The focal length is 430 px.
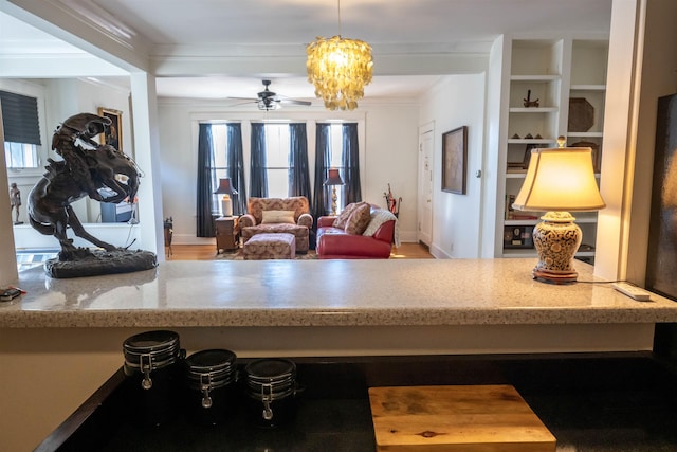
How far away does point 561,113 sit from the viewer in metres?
3.88

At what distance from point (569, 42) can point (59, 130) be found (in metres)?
4.11

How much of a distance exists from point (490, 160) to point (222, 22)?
9.02ft

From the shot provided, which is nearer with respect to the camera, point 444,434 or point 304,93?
point 444,434

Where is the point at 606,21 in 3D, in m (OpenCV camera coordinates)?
(2.24, -1.70, 3.55)

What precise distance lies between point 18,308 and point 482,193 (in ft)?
13.3

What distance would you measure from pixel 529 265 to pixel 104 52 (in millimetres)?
3551

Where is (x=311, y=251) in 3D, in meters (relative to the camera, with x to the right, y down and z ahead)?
(-0.44, 0.41, 6.93)

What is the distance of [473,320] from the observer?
1.06 m

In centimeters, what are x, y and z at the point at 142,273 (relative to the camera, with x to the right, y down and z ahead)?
(-67, 16, 145)

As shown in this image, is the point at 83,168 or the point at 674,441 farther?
the point at 83,168

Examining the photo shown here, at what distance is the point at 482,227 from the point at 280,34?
272 centimetres

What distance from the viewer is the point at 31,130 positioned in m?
5.09

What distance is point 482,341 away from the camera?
1.16m

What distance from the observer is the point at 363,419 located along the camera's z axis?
3.39 feet

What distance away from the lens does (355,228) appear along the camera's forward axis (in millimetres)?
4906

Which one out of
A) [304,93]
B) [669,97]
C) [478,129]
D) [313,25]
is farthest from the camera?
[304,93]

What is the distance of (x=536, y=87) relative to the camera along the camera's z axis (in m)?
4.12

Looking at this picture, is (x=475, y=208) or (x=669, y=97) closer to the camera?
(x=669, y=97)

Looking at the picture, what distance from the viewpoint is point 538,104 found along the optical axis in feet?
13.4

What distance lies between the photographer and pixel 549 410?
3.51 ft

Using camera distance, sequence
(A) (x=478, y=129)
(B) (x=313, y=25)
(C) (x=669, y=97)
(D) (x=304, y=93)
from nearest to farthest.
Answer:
(C) (x=669, y=97) < (B) (x=313, y=25) < (A) (x=478, y=129) < (D) (x=304, y=93)

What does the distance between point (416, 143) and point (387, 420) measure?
708 centimetres
